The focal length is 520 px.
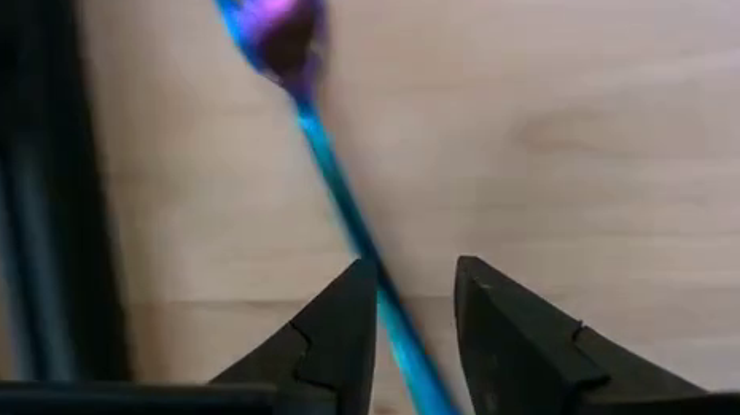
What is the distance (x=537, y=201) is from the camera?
11.6 centimetres

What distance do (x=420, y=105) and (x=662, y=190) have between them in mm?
54

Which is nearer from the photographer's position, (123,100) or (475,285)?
(475,285)

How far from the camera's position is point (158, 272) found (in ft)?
0.462

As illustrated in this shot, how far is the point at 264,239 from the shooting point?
0.433 ft

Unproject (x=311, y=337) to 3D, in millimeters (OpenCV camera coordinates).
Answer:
(-8, 17, 68)

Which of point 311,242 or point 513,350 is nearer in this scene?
point 513,350

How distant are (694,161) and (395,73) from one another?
0.216ft

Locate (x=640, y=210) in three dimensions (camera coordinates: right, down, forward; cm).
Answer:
(5.7, 0.1, 11.1)

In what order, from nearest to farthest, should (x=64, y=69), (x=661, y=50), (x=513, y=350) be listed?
(x=513, y=350) < (x=661, y=50) < (x=64, y=69)

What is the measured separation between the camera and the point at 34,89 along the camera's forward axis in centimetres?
12.0

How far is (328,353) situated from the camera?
6.5cm

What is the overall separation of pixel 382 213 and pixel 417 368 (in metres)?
0.037

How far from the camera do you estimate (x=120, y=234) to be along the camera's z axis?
5.60 inches

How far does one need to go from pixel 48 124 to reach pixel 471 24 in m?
0.104

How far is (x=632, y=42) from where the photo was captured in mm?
107

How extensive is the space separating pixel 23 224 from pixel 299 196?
0.068 meters

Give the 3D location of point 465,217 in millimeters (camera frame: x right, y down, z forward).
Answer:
(22, 2, 120)

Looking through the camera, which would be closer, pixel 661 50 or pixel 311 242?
pixel 661 50

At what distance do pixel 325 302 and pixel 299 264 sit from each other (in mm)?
52

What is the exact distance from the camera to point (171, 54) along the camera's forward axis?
13.1 centimetres

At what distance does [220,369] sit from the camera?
0.141 m

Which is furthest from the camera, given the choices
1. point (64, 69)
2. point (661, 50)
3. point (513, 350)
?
point (64, 69)
